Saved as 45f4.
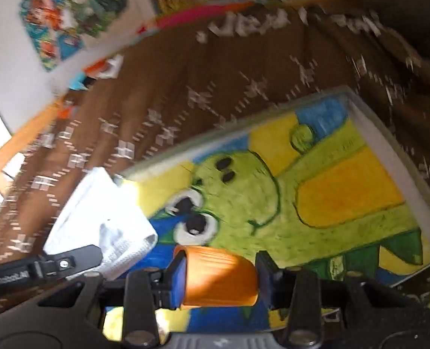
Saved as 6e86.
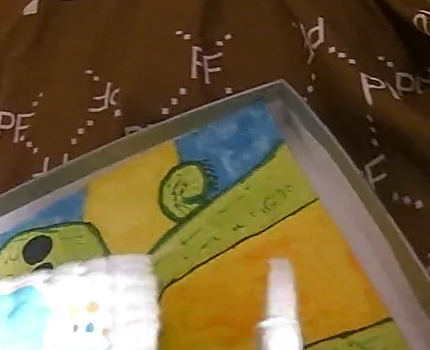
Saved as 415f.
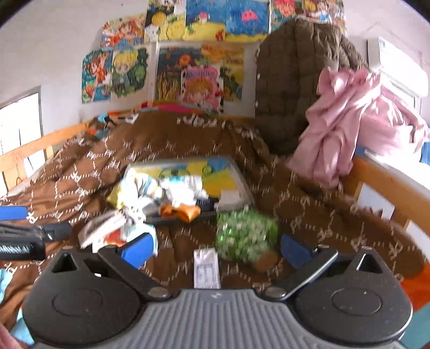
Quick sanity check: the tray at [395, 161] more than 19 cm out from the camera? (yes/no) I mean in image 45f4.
Yes.

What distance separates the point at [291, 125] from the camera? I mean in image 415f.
The distance between the lens and the point at [291, 125] is 70.4 cm.

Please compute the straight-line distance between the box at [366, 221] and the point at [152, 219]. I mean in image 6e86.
As the crow flies, the box at [366, 221] to the point at [152, 219] is 13.2 cm.

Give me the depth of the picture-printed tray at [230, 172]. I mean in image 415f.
The picture-printed tray at [230, 172] is at a depth of 65.1 cm.

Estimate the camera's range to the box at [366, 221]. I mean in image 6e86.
The image puts the box at [366, 221] at a depth of 23.4 cm.

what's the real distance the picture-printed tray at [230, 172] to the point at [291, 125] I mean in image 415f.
The point at [291, 125] lies at a distance from the picture-printed tray at [230, 172] of about 30.8 cm.

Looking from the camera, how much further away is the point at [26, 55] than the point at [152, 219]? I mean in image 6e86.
Measured from the camera, the point at [26, 55] sits behind the point at [152, 219] by 10.4 cm.

